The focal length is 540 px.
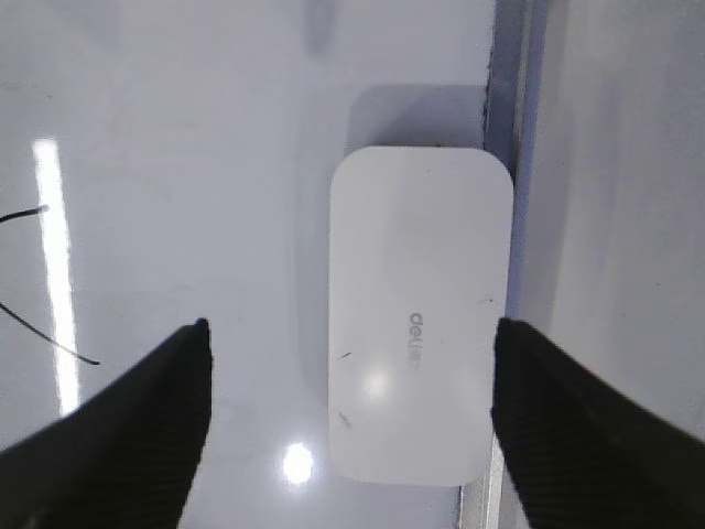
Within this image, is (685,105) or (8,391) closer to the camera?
(685,105)

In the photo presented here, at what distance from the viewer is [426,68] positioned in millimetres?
193

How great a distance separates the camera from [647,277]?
8.59 inches

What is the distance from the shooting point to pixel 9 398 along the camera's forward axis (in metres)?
0.24

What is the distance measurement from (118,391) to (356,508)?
0.633 ft

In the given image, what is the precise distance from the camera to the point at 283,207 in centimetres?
21.1

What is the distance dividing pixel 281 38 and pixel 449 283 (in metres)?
0.10

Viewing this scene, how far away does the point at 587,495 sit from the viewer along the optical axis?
0.255 ft

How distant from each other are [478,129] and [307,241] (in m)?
0.08

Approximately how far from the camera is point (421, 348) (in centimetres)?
19.0

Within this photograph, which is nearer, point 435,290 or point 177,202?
point 435,290

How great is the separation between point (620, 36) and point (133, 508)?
0.665 ft

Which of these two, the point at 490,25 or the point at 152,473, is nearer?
the point at 152,473

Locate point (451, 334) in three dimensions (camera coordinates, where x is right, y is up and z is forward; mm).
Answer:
(33, -31, 188)

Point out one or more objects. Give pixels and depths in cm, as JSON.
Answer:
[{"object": "eraser", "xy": [416, 313], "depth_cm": 18.7}]

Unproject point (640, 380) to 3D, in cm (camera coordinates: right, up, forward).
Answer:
(12.1, -5.8, 23.2)

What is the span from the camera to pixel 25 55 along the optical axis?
7.90 inches

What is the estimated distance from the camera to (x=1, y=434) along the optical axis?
0.822 feet
